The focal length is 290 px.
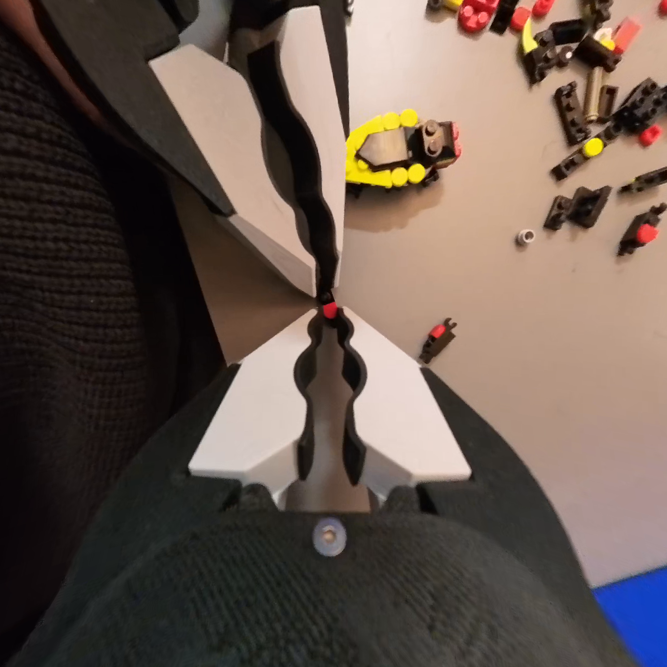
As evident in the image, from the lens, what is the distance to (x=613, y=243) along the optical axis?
6.36 inches

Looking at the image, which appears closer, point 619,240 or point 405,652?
point 405,652

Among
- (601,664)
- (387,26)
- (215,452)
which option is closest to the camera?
(601,664)

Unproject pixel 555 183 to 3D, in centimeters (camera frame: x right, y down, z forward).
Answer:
(11.9, -8.0, 15.8)

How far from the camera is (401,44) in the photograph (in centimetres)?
15.0

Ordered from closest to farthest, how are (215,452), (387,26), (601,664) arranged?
(601,664) → (215,452) → (387,26)

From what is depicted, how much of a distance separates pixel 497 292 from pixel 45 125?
203 mm

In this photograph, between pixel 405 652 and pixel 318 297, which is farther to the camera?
pixel 318 297

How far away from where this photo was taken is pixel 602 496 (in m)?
0.177

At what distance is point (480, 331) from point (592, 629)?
13.8 centimetres

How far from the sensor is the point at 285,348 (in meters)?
0.102

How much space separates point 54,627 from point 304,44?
152 mm

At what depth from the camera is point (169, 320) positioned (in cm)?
16.0

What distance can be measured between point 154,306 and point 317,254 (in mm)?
91

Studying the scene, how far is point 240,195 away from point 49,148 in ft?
0.214

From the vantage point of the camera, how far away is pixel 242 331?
0.537ft

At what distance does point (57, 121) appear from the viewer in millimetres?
98

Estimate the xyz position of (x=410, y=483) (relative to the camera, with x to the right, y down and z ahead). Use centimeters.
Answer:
(1.7, 3.3, 6.3)

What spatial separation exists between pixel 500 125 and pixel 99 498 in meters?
0.279

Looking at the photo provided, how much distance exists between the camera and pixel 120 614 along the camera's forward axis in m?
0.041

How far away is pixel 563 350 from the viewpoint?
0.550ft

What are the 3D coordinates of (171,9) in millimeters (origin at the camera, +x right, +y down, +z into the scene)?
(-40, -80, 72)

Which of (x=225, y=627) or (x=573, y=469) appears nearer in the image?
(x=225, y=627)
